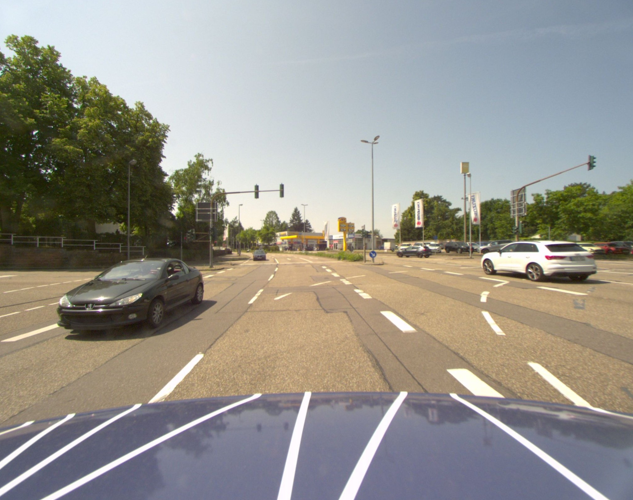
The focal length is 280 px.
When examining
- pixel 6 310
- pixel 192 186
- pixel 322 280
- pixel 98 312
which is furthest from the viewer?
pixel 192 186

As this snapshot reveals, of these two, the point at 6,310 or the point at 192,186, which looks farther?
the point at 192,186

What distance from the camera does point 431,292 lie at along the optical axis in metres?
9.75

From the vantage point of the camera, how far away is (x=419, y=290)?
10.2 m

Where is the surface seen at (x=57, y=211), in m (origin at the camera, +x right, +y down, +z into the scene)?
(-27.11, -4.06, 28.74)

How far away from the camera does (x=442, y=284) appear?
38.0 feet

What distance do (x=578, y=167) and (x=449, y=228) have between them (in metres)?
48.1

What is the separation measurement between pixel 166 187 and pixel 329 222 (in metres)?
46.9

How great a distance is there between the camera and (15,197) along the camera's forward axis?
2426 centimetres

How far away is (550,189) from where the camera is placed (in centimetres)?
3258

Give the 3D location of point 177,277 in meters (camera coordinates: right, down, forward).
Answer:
(-3.79, 0.74, 7.57)

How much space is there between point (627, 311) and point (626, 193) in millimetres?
39992

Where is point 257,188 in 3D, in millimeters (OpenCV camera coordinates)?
(-5100, -5194, 23925)

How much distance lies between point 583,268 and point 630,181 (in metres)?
40.7

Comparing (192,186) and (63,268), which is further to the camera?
(192,186)

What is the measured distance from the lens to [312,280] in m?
14.0

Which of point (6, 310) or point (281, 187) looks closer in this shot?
point (6, 310)

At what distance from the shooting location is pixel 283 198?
24.1 m

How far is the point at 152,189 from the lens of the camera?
30.1m

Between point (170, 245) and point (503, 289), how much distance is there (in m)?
38.5

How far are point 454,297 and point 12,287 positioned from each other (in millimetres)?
17817

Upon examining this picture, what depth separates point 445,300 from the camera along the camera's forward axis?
817cm

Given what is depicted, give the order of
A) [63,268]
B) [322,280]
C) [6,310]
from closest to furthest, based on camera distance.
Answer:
[6,310], [322,280], [63,268]
